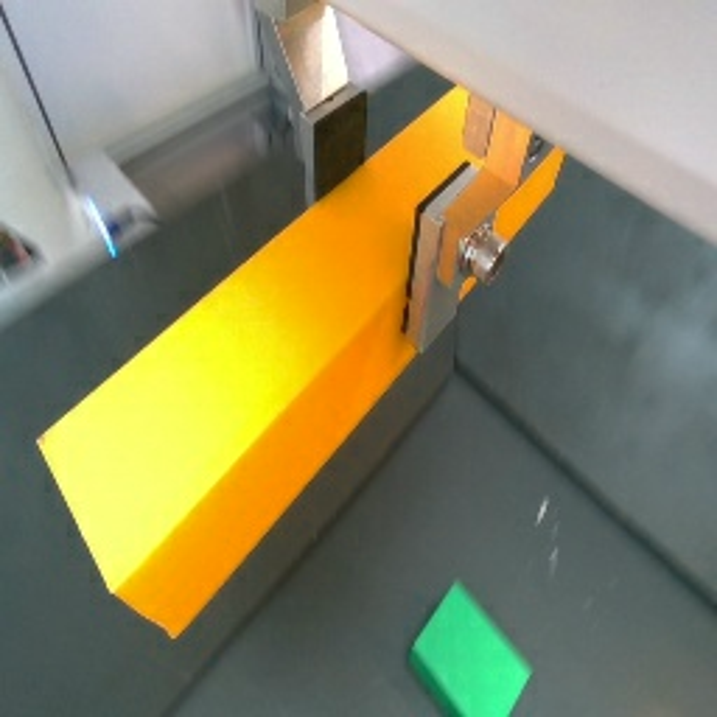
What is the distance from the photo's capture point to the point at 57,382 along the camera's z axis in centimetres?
24.9

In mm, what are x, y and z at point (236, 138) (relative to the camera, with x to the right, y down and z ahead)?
(-180, -266, 693)

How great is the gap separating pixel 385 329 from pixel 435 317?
0.02m

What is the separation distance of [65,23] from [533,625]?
29.72 inches

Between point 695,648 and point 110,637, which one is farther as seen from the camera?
point 695,648

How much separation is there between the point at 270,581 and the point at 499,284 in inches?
10.68

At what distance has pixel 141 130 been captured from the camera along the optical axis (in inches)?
26.71

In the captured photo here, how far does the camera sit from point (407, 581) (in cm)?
33.0

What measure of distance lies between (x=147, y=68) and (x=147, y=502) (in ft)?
2.35

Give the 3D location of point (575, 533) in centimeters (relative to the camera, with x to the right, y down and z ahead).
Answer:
(18.1, 10.3, 34.9)

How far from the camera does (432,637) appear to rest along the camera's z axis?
0.929ft

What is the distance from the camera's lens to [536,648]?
308mm

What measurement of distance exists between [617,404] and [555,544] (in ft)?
0.32

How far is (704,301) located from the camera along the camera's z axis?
0.31 m

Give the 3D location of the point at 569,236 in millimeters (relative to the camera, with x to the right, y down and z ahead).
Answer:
(181, -77, 359)

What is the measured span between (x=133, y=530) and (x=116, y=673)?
0.22m

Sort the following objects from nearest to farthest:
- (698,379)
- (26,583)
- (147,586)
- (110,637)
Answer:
(147,586) < (26,583) < (110,637) < (698,379)

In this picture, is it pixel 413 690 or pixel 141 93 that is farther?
pixel 141 93

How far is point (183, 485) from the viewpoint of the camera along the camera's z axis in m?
0.11

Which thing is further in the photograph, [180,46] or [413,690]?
[180,46]

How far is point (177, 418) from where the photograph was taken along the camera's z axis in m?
0.11

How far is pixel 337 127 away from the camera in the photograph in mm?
146

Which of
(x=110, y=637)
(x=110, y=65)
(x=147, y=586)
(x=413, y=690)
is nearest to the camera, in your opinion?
(x=147, y=586)
